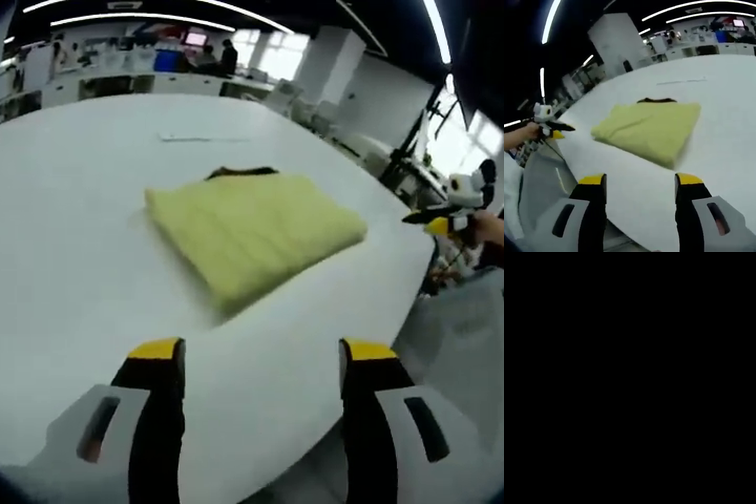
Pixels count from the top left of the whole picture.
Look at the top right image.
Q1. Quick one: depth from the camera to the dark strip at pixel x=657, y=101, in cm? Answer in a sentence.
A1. Relative to the camera, the dark strip at pixel x=657, y=101 sits at a depth of 39.5 cm.

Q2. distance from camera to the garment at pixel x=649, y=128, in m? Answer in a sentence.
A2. The distance from the camera to the garment at pixel x=649, y=128 is 0.288 m.

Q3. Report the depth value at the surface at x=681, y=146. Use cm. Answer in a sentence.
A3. The surface at x=681, y=146 lies at roughly 20.1 cm from the camera.

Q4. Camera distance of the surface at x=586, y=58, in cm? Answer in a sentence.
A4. The surface at x=586, y=58 has a depth from the camera of 361.1 cm.

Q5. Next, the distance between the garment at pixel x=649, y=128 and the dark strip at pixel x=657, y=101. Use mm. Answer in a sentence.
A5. The vector from the garment at pixel x=649, y=128 to the dark strip at pixel x=657, y=101 has a length of 154 mm.

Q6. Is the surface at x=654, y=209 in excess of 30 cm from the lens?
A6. No.

